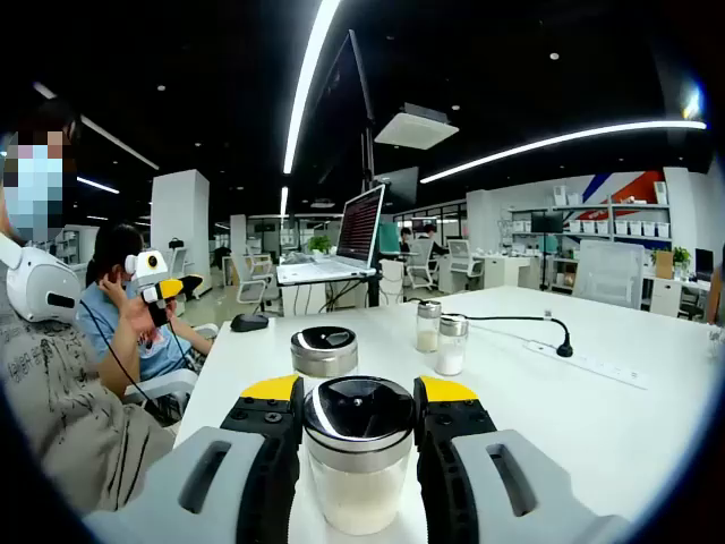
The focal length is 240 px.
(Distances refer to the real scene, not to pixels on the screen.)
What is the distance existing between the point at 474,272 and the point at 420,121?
2.31 metres

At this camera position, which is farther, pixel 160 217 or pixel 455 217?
pixel 455 217

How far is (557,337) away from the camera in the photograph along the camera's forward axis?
1.221 ft

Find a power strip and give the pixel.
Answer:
(595,365)

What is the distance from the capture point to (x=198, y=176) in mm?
3707

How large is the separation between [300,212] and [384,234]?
4.00 metres

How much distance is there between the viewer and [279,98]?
241.9 cm

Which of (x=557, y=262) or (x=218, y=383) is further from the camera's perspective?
(x=557, y=262)

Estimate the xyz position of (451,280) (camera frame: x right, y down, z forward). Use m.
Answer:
(1.532, 0.153, 3.805)

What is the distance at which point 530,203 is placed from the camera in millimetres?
4218

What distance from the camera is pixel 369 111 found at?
1.549 ft

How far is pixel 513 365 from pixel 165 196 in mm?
5165

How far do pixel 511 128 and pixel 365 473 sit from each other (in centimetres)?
429.7

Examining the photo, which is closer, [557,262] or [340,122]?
[340,122]

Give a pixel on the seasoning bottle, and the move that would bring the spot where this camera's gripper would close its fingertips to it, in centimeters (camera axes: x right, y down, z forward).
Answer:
(358, 453), offset (-1.2, 1.5, -5.5)

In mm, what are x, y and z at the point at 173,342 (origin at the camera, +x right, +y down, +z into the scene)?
(-677, 260, 646)

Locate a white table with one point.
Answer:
(634, 431)

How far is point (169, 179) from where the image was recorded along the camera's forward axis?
10.676ft

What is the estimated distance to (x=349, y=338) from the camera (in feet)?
0.60

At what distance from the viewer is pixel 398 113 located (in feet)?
8.10
